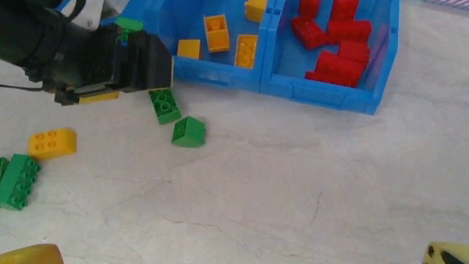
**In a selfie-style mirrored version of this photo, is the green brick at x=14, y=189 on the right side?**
yes

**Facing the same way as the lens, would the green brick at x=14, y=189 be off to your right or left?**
left

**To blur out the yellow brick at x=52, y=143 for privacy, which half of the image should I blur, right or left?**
left

